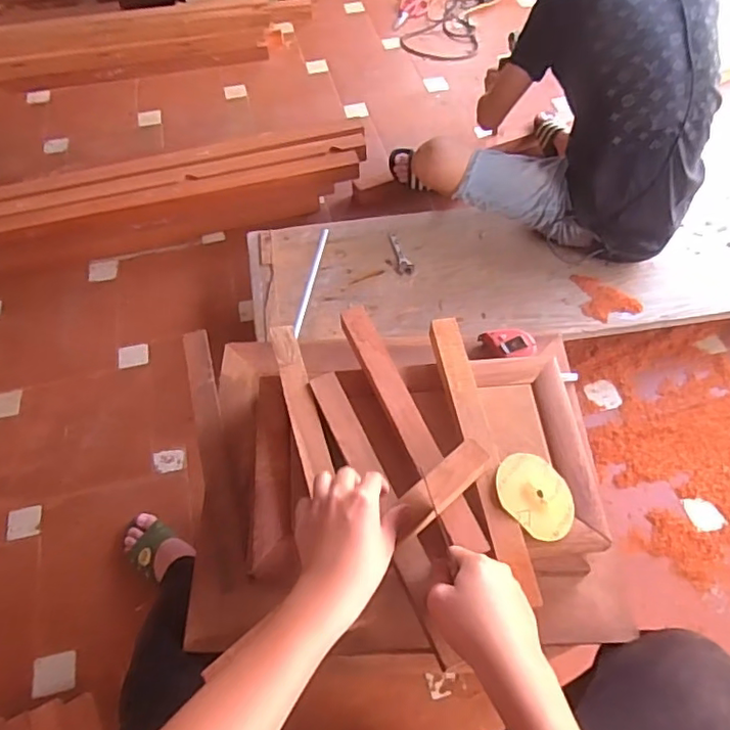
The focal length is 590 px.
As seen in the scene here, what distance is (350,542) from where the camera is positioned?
0.49 metres

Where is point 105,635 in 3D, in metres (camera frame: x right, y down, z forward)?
(-0.476, 0.497, 1.072)

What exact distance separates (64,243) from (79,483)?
710 mm

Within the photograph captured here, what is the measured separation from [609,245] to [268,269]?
78.5cm

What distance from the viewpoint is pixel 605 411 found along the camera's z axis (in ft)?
4.32

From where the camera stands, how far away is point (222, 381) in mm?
792

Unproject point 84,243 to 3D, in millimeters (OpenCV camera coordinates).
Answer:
(-772, -333, 1592)

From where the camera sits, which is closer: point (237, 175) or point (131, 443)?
point (131, 443)

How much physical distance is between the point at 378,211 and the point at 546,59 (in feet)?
2.03

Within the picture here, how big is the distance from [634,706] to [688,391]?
974 millimetres

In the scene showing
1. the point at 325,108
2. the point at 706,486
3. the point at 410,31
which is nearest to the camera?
the point at 706,486

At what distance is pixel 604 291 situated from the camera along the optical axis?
135.4cm

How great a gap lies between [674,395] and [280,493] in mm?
1050

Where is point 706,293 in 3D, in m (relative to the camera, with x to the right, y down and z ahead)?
(0.766, -0.159, 1.325)

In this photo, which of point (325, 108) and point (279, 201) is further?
point (325, 108)

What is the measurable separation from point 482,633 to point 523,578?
0.432 feet

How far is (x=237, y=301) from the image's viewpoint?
150.6 centimetres

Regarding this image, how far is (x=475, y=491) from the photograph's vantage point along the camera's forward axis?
609 millimetres

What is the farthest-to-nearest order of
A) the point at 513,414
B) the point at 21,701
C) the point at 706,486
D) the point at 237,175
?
the point at 237,175 > the point at 706,486 > the point at 21,701 > the point at 513,414

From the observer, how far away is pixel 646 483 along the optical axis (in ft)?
4.00

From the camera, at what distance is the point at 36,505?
120.9 centimetres

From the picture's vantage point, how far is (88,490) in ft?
4.06

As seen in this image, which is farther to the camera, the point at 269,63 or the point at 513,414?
the point at 269,63
